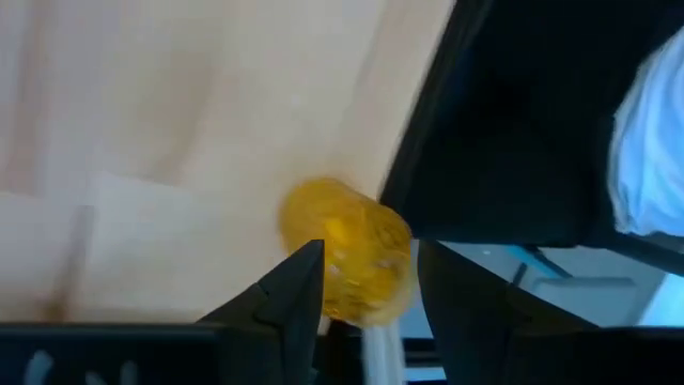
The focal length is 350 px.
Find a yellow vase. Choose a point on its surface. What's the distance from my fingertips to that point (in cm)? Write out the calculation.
Where the fingertips would meet: at (376, 256), depth ≈ 11.0 cm
Yellow vase: at (320, 231), depth ≈ 20.8 cm
Forward = object depth − fingertip depth = 20.8 − 11.0 = 9.8 cm
Right of the fingertips ≈ -2.5 cm
Down from the fingertips ≈ 0.2 cm
Total distance = √(forward² + right² + down²) = √(9.8² + (-2.5)² + 0.2²) = 10.1 cm
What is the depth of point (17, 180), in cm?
18.7
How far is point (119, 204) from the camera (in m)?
0.210
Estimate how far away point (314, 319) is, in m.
0.090
